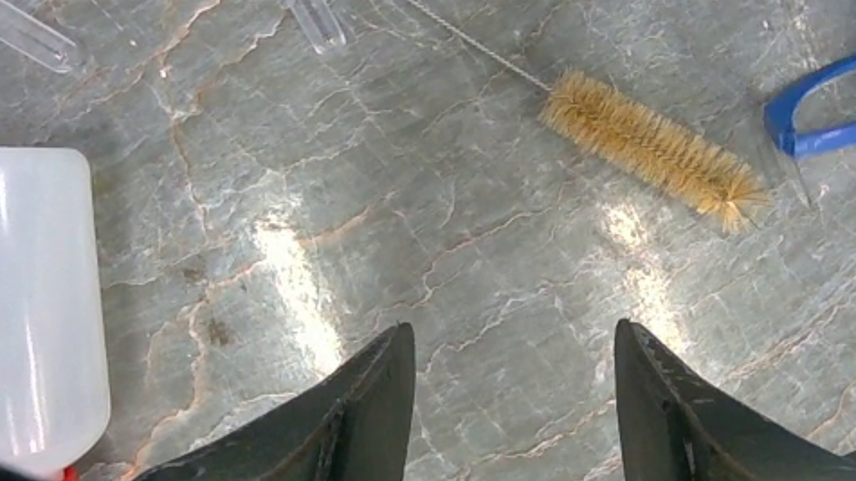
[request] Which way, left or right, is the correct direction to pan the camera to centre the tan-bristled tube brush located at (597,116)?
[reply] right
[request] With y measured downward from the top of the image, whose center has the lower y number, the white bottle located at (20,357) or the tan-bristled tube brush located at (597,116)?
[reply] the tan-bristled tube brush
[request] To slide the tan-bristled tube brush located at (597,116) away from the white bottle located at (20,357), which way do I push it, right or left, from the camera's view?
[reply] right
